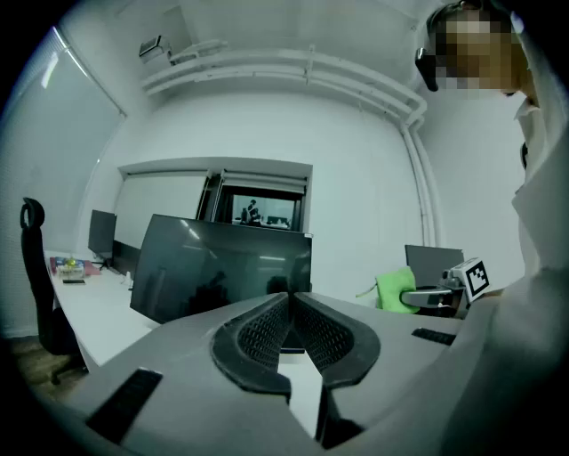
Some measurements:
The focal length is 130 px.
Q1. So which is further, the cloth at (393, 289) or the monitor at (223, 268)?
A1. the monitor

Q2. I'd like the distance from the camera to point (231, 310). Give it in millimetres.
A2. ~75 millimetres

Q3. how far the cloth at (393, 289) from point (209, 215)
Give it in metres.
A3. ~1.22 metres

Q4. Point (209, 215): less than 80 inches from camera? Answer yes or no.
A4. yes

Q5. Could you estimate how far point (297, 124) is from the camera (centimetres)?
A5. ~100 centimetres

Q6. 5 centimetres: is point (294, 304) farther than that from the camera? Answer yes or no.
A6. yes

